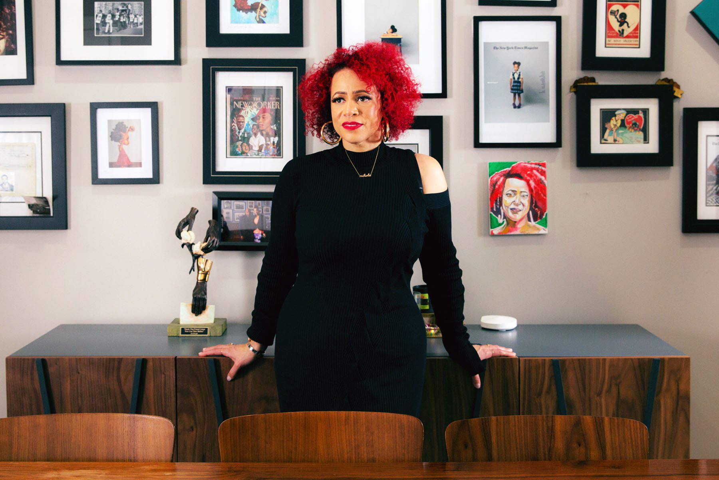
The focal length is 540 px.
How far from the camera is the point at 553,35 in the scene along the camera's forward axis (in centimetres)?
218

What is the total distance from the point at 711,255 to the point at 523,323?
825 millimetres

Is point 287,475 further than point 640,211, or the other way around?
point 640,211

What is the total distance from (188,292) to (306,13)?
48.7 inches

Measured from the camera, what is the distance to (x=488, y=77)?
7.17 ft

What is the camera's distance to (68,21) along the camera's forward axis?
2.16m

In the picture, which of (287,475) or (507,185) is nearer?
(287,475)

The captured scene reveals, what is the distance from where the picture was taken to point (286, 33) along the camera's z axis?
2.16m

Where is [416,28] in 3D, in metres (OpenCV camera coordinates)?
(0.23, -0.86, 2.18)

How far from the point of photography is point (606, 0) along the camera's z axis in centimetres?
219

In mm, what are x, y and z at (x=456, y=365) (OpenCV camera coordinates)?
(321, 413, 1772)

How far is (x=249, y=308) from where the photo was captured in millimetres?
2232

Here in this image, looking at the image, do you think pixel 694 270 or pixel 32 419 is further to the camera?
pixel 694 270

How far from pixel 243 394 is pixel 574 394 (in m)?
1.09

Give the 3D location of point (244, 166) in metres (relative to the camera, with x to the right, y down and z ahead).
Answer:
(-0.47, -0.30, 2.19)

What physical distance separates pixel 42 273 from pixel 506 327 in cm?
189

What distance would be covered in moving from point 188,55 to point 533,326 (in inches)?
70.2

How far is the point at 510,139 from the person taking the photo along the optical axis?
2186mm

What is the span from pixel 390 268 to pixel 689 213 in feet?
4.85

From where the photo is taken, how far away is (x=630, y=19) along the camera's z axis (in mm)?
2182

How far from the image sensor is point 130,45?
2.16 metres
